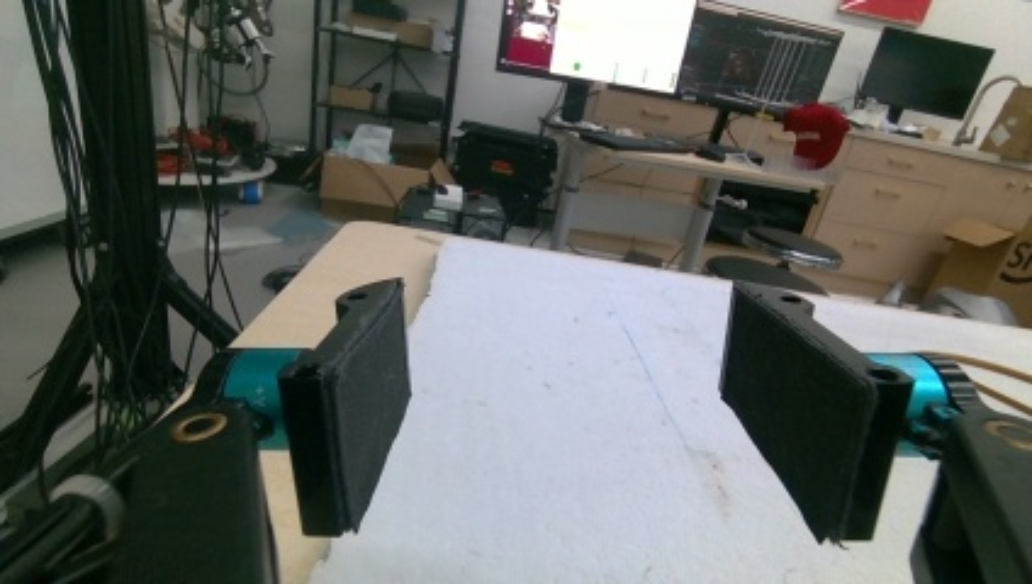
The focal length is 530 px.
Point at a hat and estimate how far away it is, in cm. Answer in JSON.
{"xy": [819, 125], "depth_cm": 164.9}
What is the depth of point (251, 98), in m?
2.949
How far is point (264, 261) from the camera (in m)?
1.968
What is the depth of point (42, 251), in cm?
193.3
